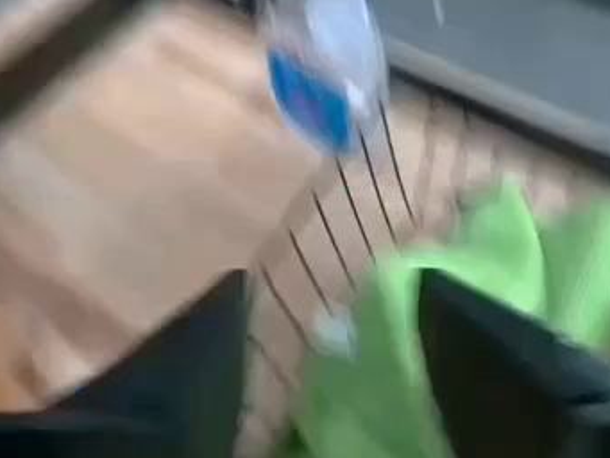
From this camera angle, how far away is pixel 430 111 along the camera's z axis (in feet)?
1.753

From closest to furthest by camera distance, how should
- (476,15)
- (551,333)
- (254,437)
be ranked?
(551,333)
(254,437)
(476,15)

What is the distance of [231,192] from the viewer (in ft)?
1.699

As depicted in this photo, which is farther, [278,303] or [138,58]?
[138,58]

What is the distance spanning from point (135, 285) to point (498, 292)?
0.296 m

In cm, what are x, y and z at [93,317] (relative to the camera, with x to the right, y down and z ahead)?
(-17.2, 7.2, 47.0)

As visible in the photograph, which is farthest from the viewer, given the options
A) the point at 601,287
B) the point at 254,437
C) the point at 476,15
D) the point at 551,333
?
the point at 476,15

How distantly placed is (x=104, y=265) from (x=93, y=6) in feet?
1.181

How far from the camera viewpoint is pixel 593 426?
0.189 ft

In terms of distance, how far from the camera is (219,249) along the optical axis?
19.26 inches

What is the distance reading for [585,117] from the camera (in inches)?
63.04

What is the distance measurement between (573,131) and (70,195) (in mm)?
452

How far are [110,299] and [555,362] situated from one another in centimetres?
45.1

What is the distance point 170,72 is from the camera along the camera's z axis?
607mm

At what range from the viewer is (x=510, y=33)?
1.795m

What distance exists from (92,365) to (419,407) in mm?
275

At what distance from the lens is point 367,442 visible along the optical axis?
1.000ft

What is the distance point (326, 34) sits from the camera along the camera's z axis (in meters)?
0.411

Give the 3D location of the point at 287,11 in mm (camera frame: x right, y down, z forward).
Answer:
(-13, -160, 418)

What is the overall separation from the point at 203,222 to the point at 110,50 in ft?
0.890

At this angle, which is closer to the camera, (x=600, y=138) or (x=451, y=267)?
(x=451, y=267)

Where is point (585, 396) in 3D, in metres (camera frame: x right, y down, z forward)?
(0.030, 0.018, 0.063)

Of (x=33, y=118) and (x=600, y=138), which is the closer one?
(x=600, y=138)
